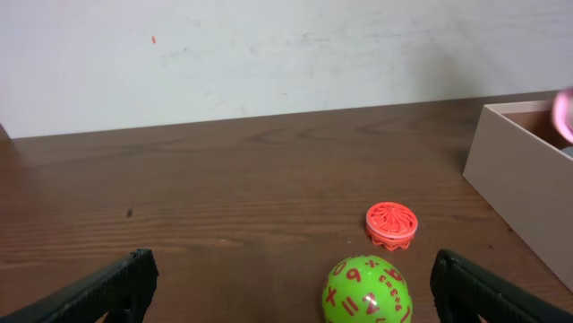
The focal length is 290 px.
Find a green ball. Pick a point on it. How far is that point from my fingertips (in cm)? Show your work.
Where the fingertips would meet: pixel (286, 265), depth ≈ 9.5 cm
Green ball: pixel (364, 292), depth ≈ 19.6 cm
Forward = object depth − fingertip depth = 19.6 − 9.5 = 10.1 cm
Right of the fingertips ≈ 5.2 cm
Down from the fingertips ≈ 5.5 cm
Distance = √(forward² + right² + down²) = √(10.1² + 5.2² + 5.5²) = 12.6 cm
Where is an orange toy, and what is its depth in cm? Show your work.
Location: (390, 219)
Edge pixels: (366, 216), (413, 234)
Size in pixels = √((413 − 366)² + (234 − 216)²) = 50 px
True size ≈ 4.9 cm
Depth = focal length × true size ÷ size in pixels = 290 × 4.9 ÷ 50 = 28.4 cm
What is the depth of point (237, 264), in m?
0.299
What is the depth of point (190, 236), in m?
0.337
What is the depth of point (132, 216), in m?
0.374
